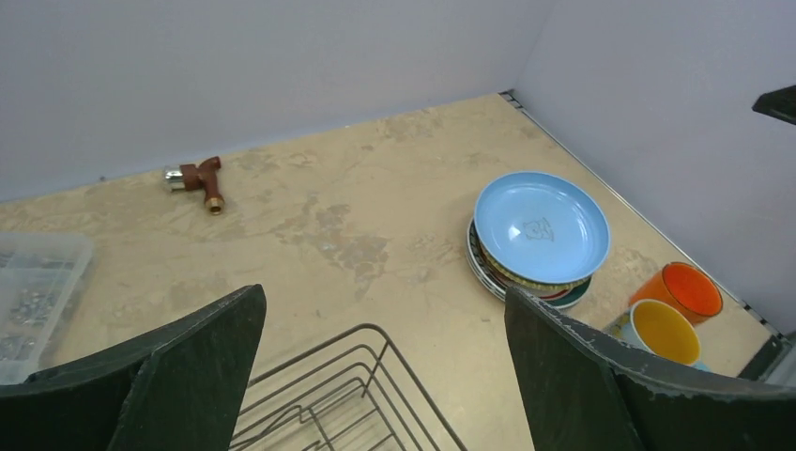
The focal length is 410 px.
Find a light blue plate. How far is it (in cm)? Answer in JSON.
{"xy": [543, 230], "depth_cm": 61.2}
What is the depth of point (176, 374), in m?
0.089
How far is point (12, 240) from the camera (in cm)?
45.6
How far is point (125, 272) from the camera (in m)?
0.505
